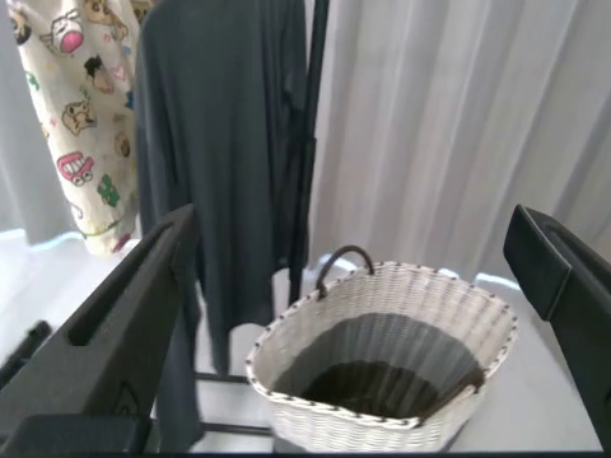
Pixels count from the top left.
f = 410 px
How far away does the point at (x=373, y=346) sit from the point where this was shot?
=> 99.4 cm
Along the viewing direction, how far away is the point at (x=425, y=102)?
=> 123.1 cm
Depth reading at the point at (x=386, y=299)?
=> 92.8 cm
